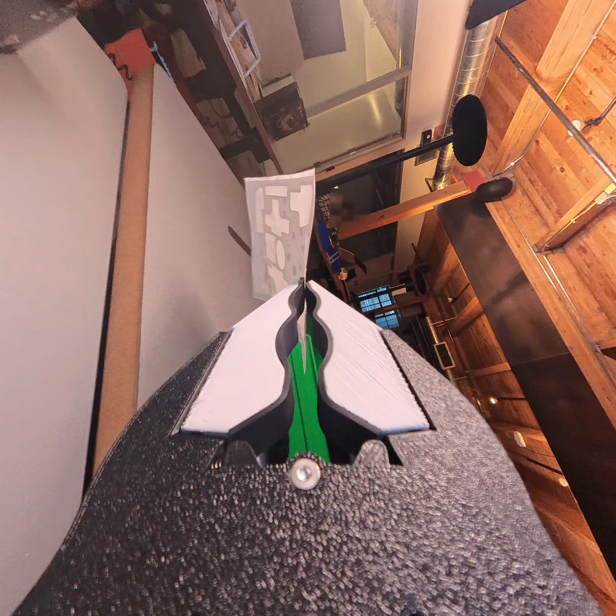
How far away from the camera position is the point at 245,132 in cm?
167.7

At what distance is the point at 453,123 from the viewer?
174.9 centimetres

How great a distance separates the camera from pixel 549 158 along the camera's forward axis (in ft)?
9.658

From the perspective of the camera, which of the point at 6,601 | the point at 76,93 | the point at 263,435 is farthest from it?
the point at 76,93

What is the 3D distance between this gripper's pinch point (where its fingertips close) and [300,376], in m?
0.158

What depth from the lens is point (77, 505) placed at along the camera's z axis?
0.155 meters

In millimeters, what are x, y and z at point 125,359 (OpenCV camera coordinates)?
(-133, 37, 189)

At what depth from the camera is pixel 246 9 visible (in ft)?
3.806

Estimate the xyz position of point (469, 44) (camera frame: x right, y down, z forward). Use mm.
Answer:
(1648, -2688, 2636)

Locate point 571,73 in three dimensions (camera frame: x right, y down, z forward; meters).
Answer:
(2.506, -2.232, 2.458)

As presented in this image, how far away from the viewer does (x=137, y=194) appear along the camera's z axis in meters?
0.249

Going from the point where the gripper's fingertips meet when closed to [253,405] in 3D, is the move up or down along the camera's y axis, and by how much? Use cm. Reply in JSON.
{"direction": "down", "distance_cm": 4.1}

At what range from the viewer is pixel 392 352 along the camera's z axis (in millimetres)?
87

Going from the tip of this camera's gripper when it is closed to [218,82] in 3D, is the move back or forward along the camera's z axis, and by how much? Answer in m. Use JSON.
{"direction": "forward", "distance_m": 1.509}

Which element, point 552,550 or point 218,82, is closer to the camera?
point 552,550

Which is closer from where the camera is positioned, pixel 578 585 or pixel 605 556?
pixel 578 585

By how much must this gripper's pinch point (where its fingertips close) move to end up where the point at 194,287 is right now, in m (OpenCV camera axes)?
(-0.121, -0.007, 0.123)

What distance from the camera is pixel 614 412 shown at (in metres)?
2.585

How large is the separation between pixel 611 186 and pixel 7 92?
3.539m

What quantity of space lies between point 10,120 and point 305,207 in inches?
8.86

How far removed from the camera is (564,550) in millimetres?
4530

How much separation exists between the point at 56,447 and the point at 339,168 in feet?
16.101

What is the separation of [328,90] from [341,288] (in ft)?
8.617

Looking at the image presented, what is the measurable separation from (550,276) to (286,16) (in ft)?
12.091

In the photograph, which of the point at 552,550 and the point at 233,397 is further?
the point at 233,397

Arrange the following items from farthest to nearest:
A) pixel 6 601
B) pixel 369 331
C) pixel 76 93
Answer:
pixel 76 93 > pixel 6 601 > pixel 369 331

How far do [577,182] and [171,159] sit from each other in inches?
157.11
